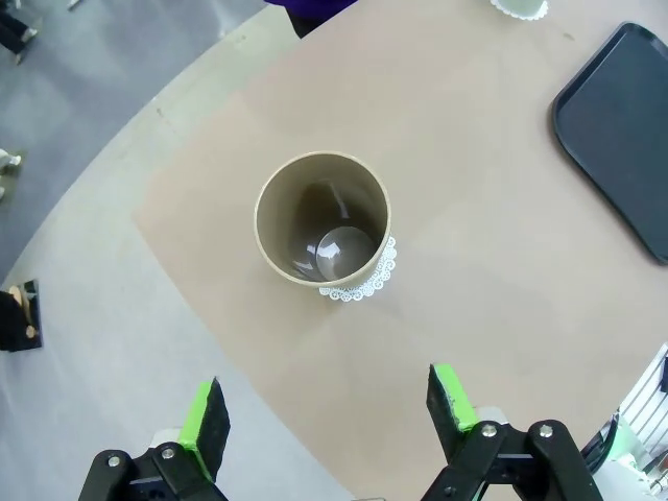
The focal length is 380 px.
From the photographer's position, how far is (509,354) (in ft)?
1.140

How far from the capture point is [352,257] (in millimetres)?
384

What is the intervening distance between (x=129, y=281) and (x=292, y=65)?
4.080 ft

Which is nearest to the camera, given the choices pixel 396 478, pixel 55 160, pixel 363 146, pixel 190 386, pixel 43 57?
pixel 396 478

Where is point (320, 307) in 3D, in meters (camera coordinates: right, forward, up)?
(-0.012, 0.382, -0.054)

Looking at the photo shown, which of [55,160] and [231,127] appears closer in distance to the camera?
[231,127]

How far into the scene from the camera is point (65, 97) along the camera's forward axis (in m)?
1.618

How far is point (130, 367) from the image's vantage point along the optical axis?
4.268ft

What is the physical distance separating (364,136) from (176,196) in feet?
0.761

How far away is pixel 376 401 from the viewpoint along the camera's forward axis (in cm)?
35.8

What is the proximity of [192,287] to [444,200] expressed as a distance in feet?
0.950

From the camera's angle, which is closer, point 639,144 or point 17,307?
point 639,144

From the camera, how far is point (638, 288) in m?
0.335

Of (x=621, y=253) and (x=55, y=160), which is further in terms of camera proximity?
(x=55, y=160)

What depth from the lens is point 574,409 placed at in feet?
1.066

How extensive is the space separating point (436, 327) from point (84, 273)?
1.575 metres

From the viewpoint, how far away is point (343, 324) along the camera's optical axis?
37.6cm

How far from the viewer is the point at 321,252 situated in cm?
39.0

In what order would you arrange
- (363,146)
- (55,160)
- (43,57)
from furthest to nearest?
(43,57) → (55,160) → (363,146)

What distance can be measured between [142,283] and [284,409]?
120.2 centimetres

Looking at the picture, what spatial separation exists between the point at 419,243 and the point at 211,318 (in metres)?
0.235

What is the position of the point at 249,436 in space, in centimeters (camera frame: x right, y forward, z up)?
(-29.1, 120.9, -64.3)

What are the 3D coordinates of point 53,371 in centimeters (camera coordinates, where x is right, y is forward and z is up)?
(-128.8, 135.1, -53.8)
